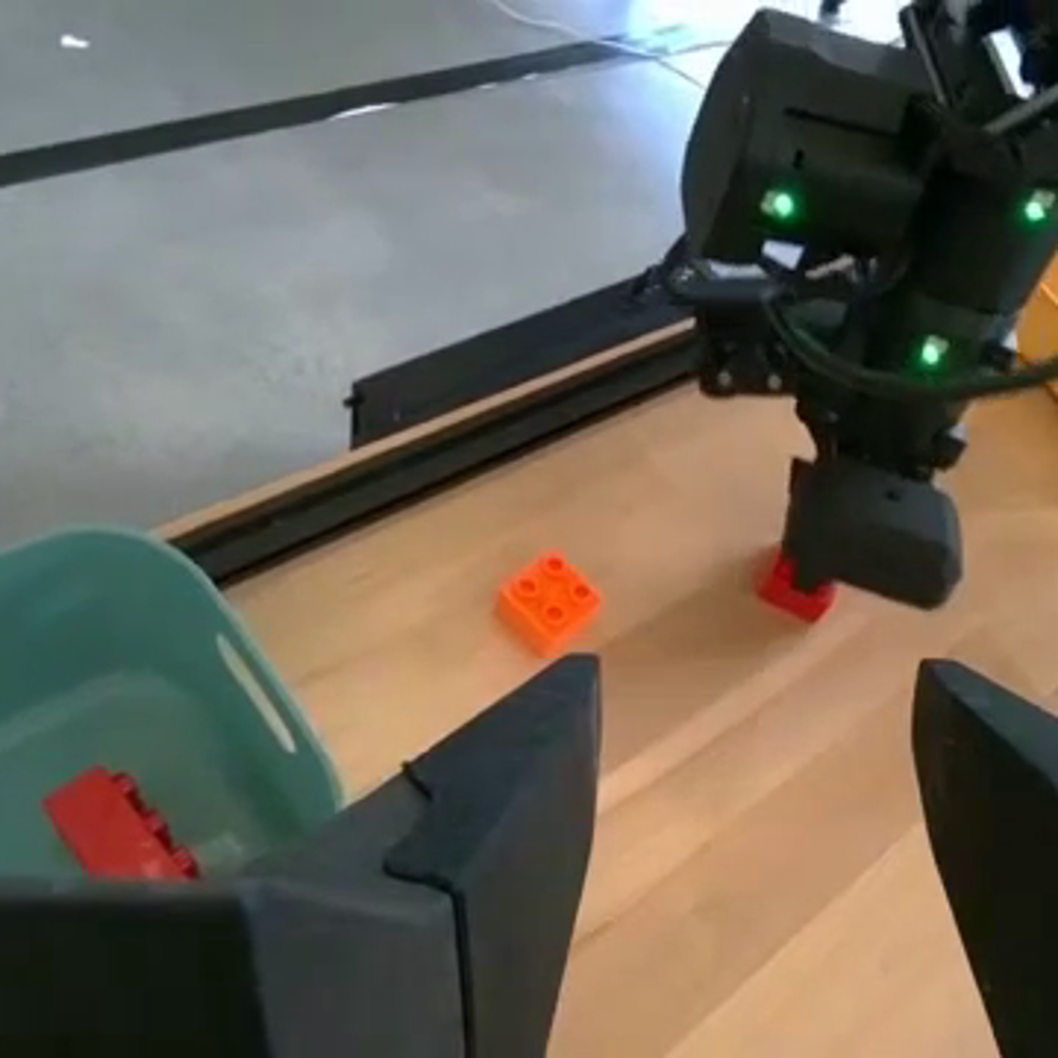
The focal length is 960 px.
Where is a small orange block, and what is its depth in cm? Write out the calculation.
Pixel: (551, 598)
Edge pixels: (517, 632), (578, 572)
Apparent size = √((578 − 517)² + (632 − 572)²) = 86 px
Physical size ≈ 3.7 cm
Depth = focal length × physical size ÷ apparent size = 960 × 3.7 ÷ 86 = 41.3 cm
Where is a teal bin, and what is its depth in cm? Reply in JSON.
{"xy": [54, 662], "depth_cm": 32.9}
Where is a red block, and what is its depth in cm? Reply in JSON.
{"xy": [113, 833], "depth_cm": 29.7}
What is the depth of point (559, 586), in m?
0.411
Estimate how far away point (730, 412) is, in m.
0.519
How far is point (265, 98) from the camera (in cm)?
184.1
